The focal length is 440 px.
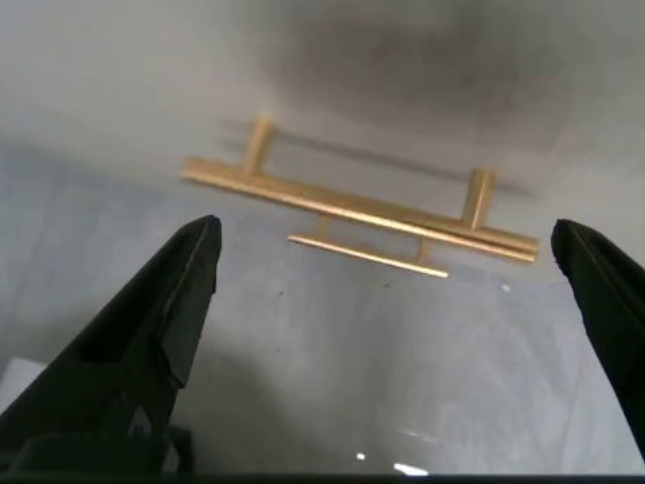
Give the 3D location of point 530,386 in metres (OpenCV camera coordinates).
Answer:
(0.265, 0.184, 0.540)

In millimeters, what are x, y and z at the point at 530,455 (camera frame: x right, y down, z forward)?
(261, 268, 532)

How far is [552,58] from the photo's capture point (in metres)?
0.11

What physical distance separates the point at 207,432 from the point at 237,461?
55 mm

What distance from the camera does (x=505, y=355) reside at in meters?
0.55

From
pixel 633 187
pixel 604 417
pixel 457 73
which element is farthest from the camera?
pixel 604 417

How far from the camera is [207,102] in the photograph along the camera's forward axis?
0.21 meters

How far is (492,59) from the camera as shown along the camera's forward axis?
11.4 centimetres

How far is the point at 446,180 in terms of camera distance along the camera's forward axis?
8.53 inches

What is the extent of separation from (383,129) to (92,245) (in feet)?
1.88

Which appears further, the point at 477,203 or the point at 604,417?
the point at 604,417

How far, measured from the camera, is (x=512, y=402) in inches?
21.29

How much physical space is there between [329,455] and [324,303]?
0.647 feet

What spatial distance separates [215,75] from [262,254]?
431 millimetres

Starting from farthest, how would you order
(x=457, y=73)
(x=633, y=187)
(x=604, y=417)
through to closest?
(x=604, y=417), (x=633, y=187), (x=457, y=73)

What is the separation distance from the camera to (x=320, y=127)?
19.6 cm

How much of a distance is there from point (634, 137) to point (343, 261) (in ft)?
1.55

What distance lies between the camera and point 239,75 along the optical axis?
0.17 meters

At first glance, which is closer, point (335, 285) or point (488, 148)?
point (488, 148)

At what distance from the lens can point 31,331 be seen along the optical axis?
63.3 centimetres

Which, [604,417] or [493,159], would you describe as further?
[604,417]

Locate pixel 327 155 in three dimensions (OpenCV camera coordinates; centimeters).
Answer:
(0.3, -4.6, 23.2)

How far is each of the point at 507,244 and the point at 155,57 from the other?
0.16m
